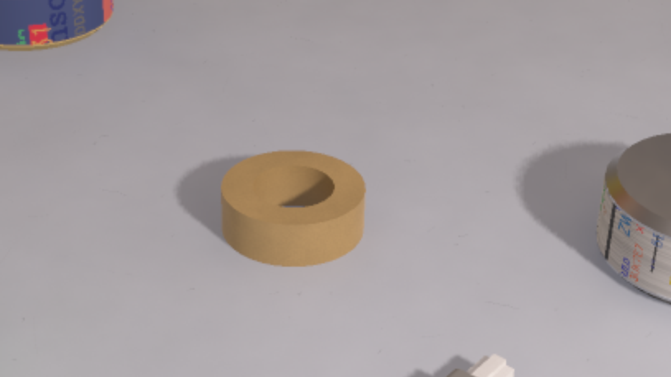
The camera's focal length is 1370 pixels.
> Where along the depth axis is the spot at 114,259, counting from the camera? Measure in cm. Round it.
Approx. 52cm
> how far away is the can at 23,2 from the camera in this shot
Measure in cm. Round it.
Approx. 66cm
> distance camera the spot at 642,254
Measure in cm. Round it.
Approx. 50cm
